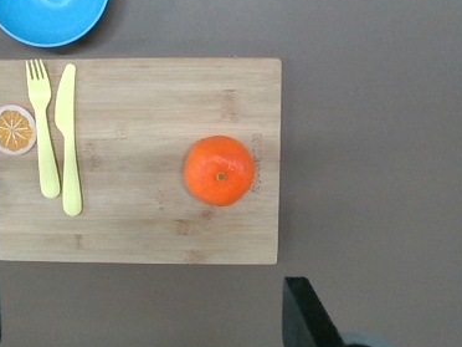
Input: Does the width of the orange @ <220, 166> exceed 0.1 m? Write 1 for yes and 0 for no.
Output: 0
